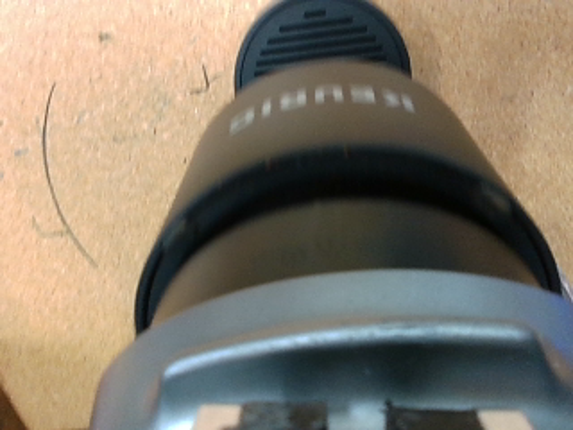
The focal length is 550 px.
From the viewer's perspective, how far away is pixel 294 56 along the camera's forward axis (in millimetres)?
360

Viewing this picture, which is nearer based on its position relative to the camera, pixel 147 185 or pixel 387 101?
pixel 387 101

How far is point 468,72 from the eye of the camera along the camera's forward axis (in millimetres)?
394

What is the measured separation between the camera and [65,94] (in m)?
0.41

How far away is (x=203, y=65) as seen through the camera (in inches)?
15.53

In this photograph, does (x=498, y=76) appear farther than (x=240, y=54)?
Yes

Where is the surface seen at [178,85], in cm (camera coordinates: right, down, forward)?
(-8.6, -9.4, 40.2)

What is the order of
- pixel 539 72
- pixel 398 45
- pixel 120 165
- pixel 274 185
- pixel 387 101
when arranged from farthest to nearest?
pixel 120 165, pixel 539 72, pixel 398 45, pixel 387 101, pixel 274 185

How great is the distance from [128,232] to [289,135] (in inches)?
13.83

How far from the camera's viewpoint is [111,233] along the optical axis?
18.26 inches

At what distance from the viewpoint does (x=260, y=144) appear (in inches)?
5.61

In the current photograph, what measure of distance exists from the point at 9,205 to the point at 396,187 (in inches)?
16.17

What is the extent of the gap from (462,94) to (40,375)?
46.8cm

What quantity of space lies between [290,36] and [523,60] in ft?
0.55

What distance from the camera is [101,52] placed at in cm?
39.2

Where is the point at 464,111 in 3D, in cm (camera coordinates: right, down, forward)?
(12.5, -7.6, 40.8)

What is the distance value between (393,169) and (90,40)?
1.068ft

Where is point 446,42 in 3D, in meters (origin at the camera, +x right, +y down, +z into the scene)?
(0.105, -0.120, 0.384)

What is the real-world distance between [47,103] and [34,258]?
0.473 feet

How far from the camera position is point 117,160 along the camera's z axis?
431 mm

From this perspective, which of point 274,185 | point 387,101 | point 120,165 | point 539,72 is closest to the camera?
point 274,185

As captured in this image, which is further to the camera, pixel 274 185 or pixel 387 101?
pixel 387 101

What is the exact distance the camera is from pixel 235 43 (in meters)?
0.39
